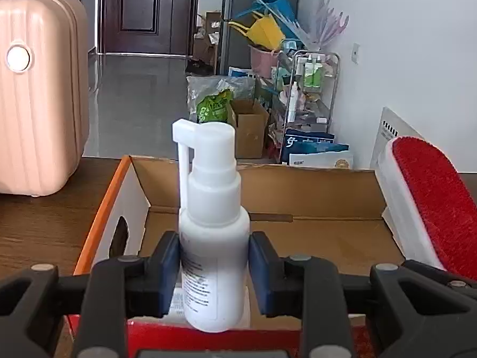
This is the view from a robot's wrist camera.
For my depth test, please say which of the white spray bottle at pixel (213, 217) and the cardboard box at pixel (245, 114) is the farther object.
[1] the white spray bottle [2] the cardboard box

[2]

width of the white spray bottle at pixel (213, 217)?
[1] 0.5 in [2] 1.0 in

[2]

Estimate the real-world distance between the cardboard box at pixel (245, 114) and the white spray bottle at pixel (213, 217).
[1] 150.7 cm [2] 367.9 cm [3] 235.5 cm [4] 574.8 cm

[3]

